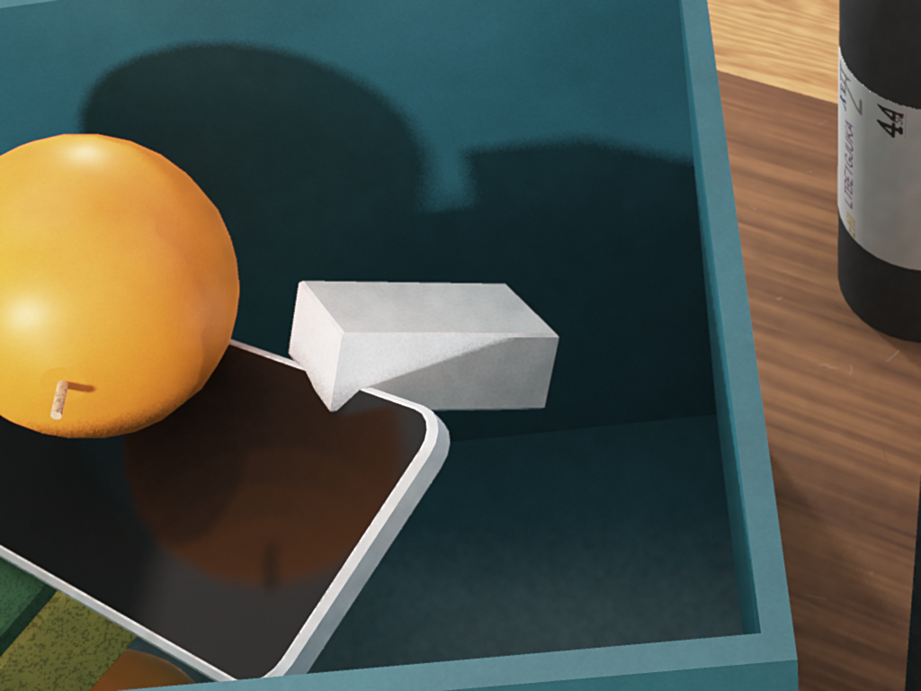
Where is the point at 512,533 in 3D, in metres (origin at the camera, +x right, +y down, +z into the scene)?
(0.017, 0.061, 0.602)

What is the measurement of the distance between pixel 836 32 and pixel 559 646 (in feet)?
3.58

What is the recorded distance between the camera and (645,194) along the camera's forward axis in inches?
20.61

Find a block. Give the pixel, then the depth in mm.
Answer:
(423, 344), 434 mm

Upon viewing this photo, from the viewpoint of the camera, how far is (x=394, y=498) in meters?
0.41

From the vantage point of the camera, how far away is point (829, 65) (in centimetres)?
154.8

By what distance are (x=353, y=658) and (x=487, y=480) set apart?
0.07 meters

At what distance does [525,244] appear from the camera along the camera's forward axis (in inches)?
21.29

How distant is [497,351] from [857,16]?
0.16 meters

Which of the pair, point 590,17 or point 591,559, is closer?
point 590,17

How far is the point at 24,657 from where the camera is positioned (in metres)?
0.48

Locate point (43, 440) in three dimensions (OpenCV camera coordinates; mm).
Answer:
(-110, 25, 489)

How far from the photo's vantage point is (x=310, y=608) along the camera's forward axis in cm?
40.0

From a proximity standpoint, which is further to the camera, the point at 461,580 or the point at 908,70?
the point at 461,580

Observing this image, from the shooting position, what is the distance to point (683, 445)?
2.003 ft

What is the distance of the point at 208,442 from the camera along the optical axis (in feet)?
1.48

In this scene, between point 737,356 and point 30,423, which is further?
point 30,423

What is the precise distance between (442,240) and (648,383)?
0.327 feet
